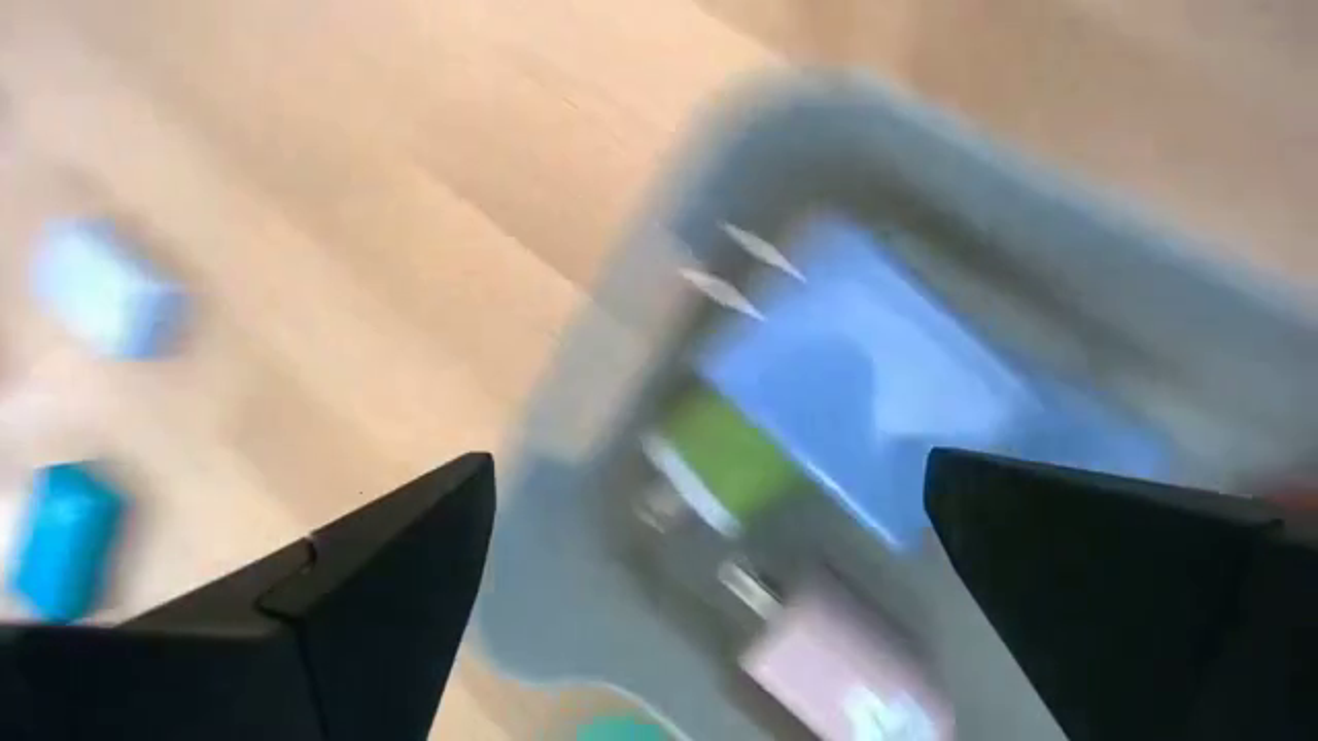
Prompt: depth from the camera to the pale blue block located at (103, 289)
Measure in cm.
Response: 26.6 cm.

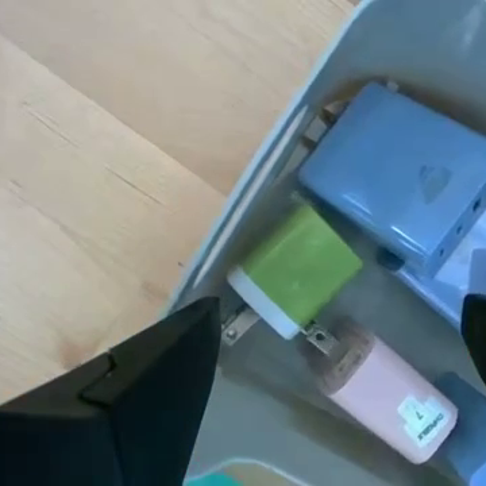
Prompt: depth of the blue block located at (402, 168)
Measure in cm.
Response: 14.1 cm.

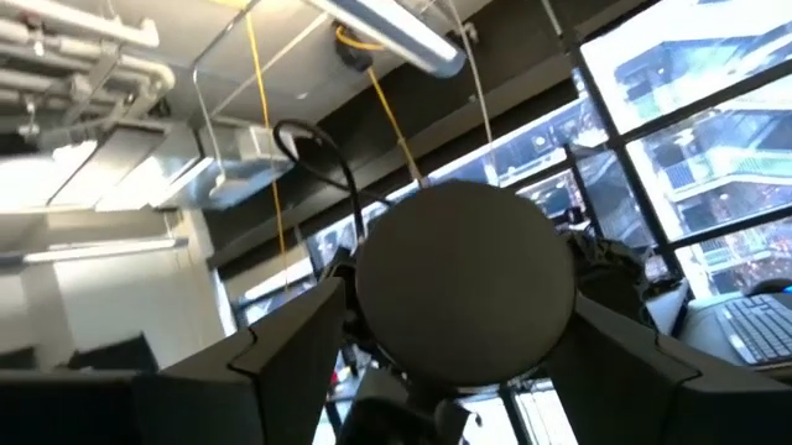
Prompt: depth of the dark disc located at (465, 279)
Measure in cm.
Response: 8.8 cm.

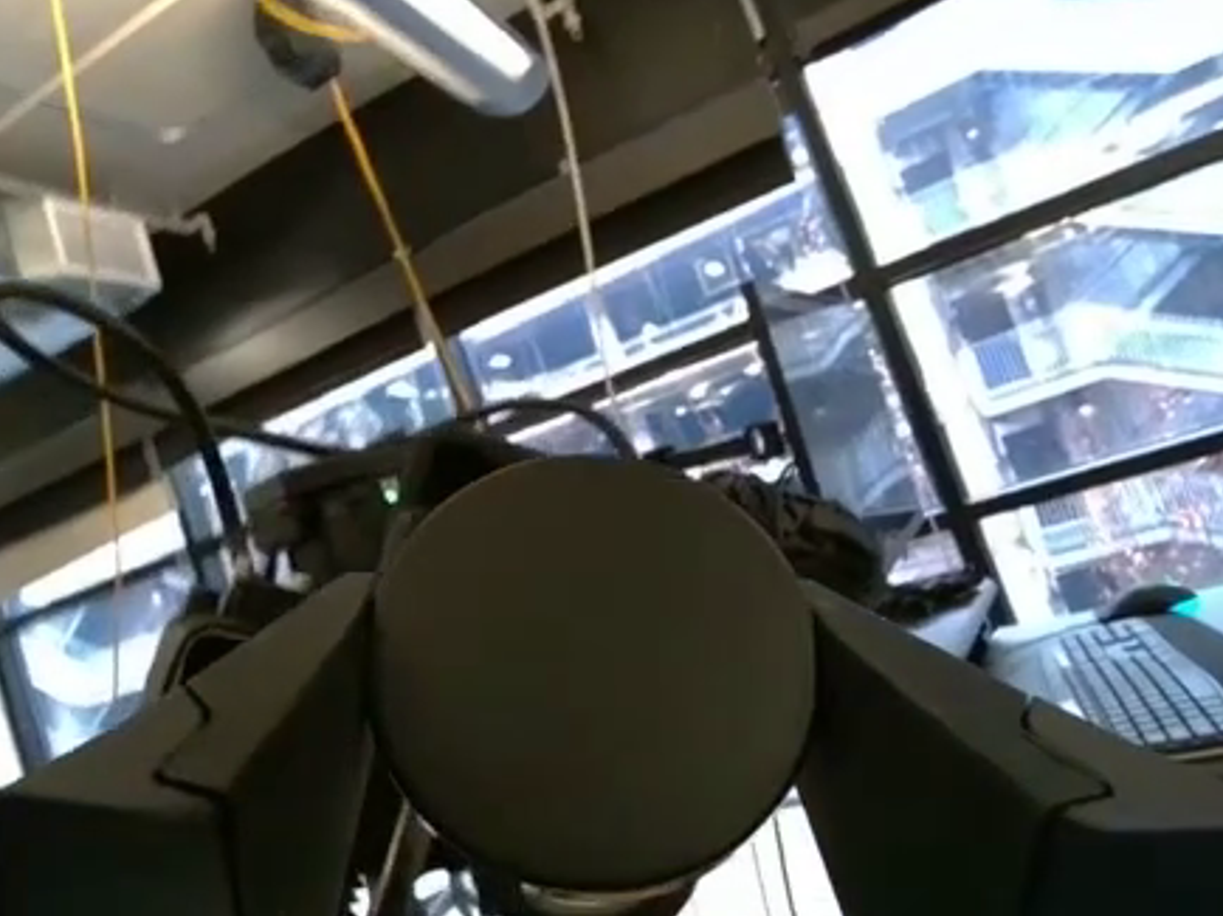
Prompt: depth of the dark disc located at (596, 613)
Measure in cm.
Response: 9.3 cm.

